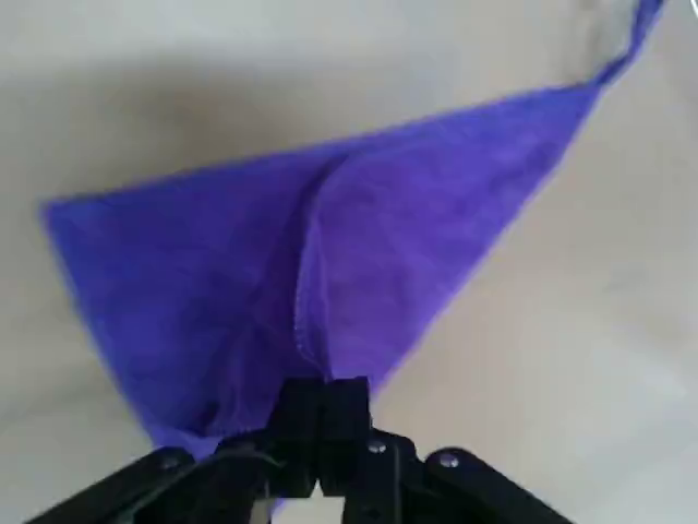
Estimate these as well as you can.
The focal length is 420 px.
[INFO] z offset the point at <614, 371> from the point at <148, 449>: 11.0 centimetres
